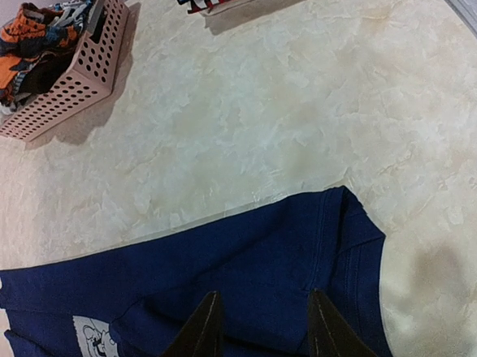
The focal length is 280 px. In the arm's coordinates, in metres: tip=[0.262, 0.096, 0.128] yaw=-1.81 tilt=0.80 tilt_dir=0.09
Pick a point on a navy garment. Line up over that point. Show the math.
Navy garment: at (122, 302)
Going straight down, the gripper lands at: (310, 275)
Error right in the picture ≈ -0.193 m
Error up in the picture ≈ -0.043 m
Picture right, in the arm's axes = (cos(yaw), sin(yaw)) = (cos(-1.81), sin(-1.81)) = (-0.237, -0.972)
Picture up, in the arm's axes = (-sin(yaw), cos(yaw)) = (0.972, -0.237)
Move = error right × picture right + error up × picture up = -0.193 × (-0.237, -0.972) + (-0.043) × (0.972, -0.237) = (0.004, 0.198) m
New position = tip + move = (0.262, 0.096) + (0.004, 0.198) = (0.266, 0.294) m
Length of the move = √(0.004² + 0.198²) = 0.198 m
Lined up before moving (within 0.02 m)? 0.198 ≥ 0.02, so no
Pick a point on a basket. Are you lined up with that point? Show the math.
Basket: at (87, 81)
Going straight down, the gripper lands at: (310, 275)
Error right in the picture ≈ -0.257 m
Error up in the picture ≈ 0.215 m
Picture right, in the arm's axes = (cos(yaw), sin(yaw)) = (cos(-1.81), sin(-1.81)) = (-0.237, -0.972)
Picture up, in the arm's axes = (-sin(yaw), cos(yaw)) = (0.972, -0.237)
Move = error right × picture right + error up × picture up = -0.257 × (-0.237, -0.972) + 0.215 × (0.972, -0.237) = (0.270, 0.199) m
New position = tip + move = (0.262, 0.096) + (0.270, 0.199) = (0.532, 0.295) m
Length of the move = √(0.270² + 0.199²) = 0.335 m
Lined up (within 0.02 m)? 0.335 ≥ 0.02, so no
